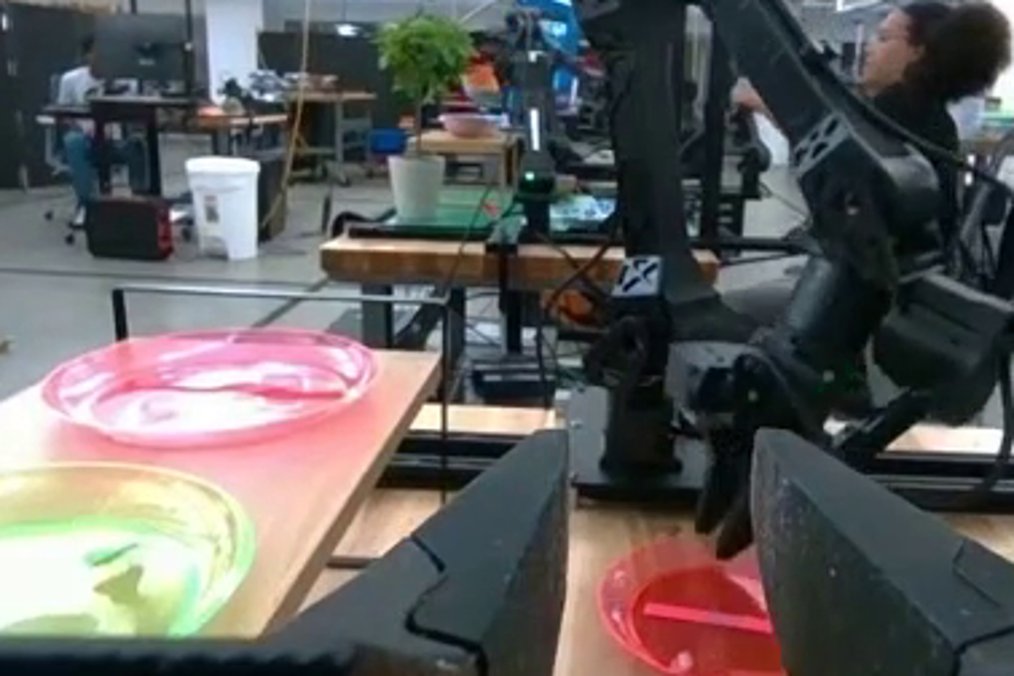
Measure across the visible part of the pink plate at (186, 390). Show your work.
Actual size ≈ 15.4 cm
Edges: (44, 388), (366, 388)
Size in the image = 366 - 44 = 322 px
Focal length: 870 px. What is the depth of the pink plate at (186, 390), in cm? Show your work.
Distance from the camera = focal length × actual size / size in the image = 870 × 15.4 / 322 = 41.6 cm
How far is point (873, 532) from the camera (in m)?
0.075
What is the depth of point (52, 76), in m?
5.106
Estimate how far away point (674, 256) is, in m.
0.638
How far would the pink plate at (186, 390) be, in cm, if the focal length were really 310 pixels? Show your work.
Distance from the camera = focal length × actual size / size in the image = 310 × 15.4 / 322 = 14.8 cm
